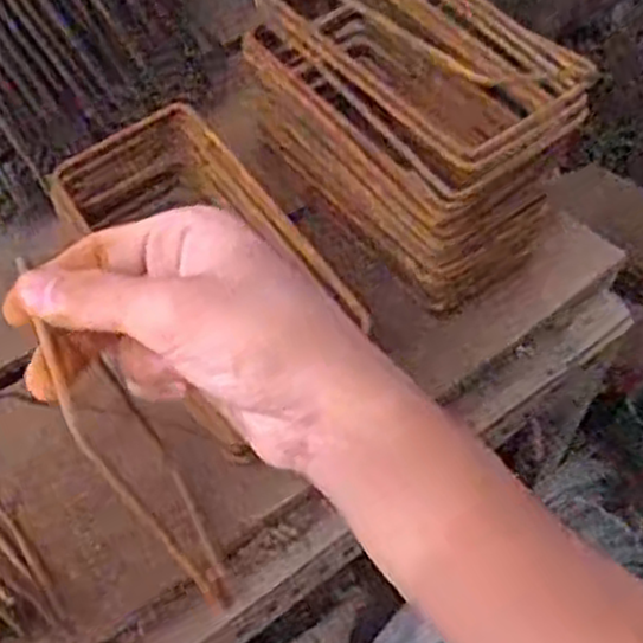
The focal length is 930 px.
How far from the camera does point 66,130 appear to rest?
0.612m

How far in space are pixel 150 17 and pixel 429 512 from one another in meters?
0.433

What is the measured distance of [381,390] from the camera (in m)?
0.320

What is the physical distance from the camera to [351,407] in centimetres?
31.4

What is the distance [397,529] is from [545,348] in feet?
1.032

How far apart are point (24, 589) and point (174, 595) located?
7.6 centimetres

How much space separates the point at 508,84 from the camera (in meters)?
0.548

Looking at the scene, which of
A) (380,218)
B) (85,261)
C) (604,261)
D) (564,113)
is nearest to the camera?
(85,261)

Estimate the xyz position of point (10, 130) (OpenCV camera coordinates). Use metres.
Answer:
(-0.204, -0.125, 0.598)

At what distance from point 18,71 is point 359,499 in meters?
0.399

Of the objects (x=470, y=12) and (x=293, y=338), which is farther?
(x=470, y=12)

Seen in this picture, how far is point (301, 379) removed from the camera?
0.311 m

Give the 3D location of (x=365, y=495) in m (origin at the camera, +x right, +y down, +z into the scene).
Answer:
(0.016, 0.062, 0.332)

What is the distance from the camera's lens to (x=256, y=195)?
551mm

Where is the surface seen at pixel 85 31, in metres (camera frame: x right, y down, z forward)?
(-0.153, -0.189, 0.595)

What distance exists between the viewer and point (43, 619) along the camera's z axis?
0.469 m

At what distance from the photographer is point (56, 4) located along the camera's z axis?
0.579 meters

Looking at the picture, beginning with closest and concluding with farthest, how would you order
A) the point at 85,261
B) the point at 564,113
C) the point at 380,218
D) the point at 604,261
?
the point at 85,261
the point at 564,113
the point at 380,218
the point at 604,261

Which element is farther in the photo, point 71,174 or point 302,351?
point 71,174

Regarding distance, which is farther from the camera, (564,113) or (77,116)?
(77,116)

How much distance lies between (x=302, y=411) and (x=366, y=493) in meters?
0.040

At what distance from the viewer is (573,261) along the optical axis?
67.5cm
